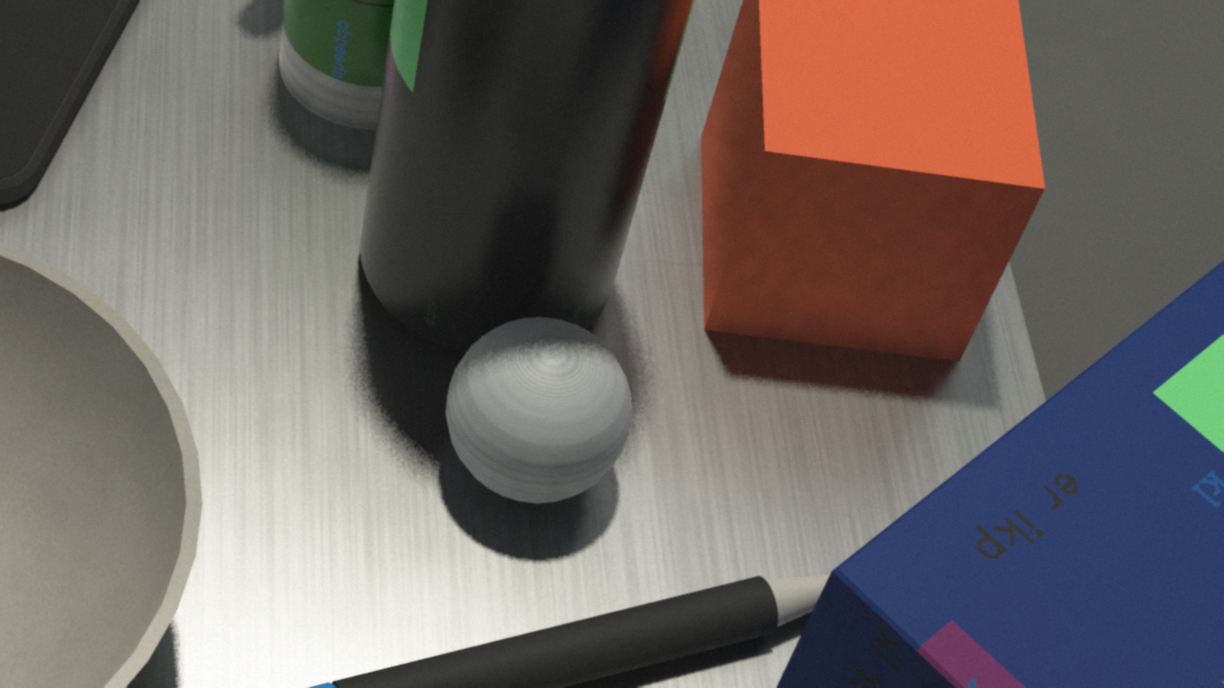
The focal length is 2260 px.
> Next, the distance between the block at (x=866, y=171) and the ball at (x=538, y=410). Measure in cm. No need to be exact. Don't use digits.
nine centimetres
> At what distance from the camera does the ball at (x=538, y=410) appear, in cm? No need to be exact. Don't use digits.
forty-seven centimetres
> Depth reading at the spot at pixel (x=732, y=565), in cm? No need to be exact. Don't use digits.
fifty centimetres
